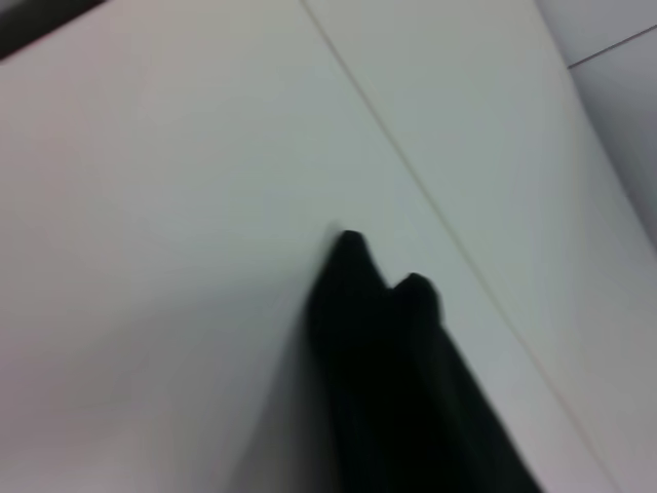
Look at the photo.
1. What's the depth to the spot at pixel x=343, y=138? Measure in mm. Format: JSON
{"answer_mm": 350}
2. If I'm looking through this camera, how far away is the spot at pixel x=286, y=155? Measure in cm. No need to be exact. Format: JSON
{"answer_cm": 30}
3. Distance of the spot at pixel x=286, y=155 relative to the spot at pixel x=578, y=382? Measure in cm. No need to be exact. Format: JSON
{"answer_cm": 36}
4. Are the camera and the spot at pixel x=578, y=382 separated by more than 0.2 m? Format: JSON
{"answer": true}
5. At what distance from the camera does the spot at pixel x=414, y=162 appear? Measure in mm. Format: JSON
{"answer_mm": 415}
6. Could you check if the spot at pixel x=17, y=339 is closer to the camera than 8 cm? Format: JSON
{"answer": false}
